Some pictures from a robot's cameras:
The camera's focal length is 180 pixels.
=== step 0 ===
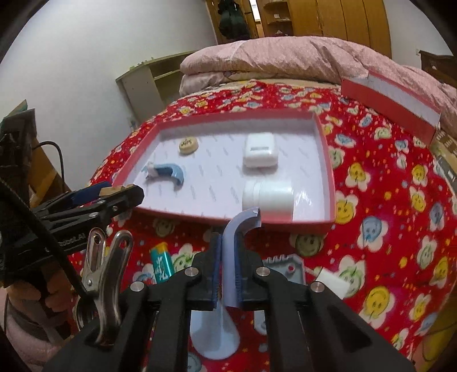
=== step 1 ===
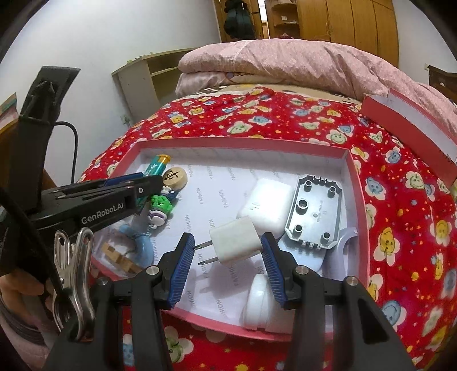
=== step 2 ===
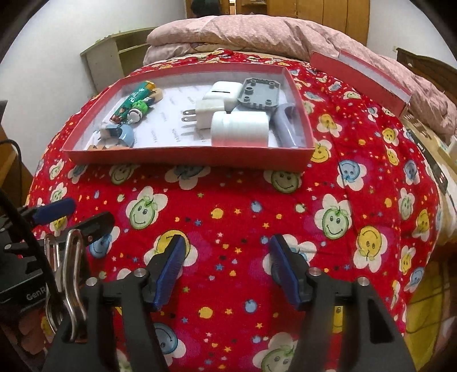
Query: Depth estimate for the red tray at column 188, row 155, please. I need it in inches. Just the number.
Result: 5.4
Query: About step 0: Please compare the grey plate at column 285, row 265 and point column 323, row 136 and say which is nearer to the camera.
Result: grey plate at column 285, row 265
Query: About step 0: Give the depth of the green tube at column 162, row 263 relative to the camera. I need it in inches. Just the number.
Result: 6.3
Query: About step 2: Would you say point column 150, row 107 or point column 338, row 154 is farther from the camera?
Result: point column 150, row 107
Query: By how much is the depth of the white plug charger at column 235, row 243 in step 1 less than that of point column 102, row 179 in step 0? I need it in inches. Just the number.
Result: 7.5
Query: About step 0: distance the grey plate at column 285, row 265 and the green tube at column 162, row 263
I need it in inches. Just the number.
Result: 4.7
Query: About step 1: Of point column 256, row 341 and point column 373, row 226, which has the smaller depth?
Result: point column 256, row 341
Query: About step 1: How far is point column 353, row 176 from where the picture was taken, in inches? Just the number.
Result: 5.4
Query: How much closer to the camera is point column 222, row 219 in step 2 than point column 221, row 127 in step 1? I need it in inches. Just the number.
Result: 5.9
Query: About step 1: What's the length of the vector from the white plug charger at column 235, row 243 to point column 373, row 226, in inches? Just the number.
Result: 5.6
